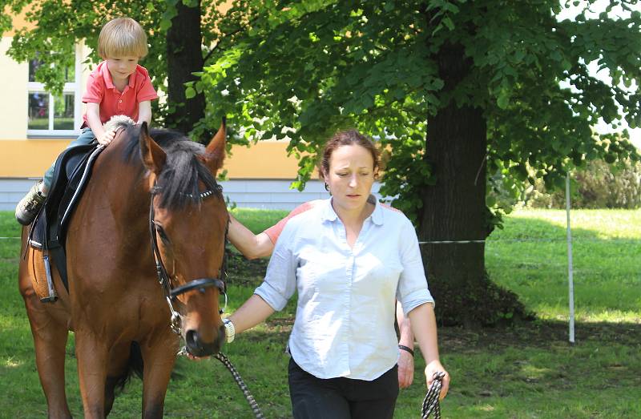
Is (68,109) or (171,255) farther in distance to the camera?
(68,109)

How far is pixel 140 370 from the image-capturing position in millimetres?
8878

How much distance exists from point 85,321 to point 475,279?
1092 centimetres

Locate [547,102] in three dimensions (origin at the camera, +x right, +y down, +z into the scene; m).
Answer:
(2.10, -0.99, 15.86)

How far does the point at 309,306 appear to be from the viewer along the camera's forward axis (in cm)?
630

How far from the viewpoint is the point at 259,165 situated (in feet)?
143

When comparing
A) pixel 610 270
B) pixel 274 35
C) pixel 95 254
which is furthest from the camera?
pixel 610 270

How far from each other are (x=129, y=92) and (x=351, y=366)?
2.81 metres

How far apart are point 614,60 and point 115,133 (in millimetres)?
7432

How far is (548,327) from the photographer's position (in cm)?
1817

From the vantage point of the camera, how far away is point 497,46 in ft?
47.1

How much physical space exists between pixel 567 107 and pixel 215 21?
1225cm

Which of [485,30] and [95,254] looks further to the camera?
[485,30]

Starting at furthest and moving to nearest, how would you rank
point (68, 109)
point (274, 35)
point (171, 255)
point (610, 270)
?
point (68, 109) > point (610, 270) > point (274, 35) > point (171, 255)

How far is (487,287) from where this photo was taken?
716 inches

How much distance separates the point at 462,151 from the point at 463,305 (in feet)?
5.26

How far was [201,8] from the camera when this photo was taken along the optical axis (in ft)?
88.0

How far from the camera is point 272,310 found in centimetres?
653

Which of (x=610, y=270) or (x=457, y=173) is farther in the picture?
(x=610, y=270)

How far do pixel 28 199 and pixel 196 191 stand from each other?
9.17 ft

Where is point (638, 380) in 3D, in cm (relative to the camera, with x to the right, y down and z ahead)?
(267, 143, 1442)

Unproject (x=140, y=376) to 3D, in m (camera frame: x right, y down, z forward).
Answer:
(-0.93, 0.86, 8.91)

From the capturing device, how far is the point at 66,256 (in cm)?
783
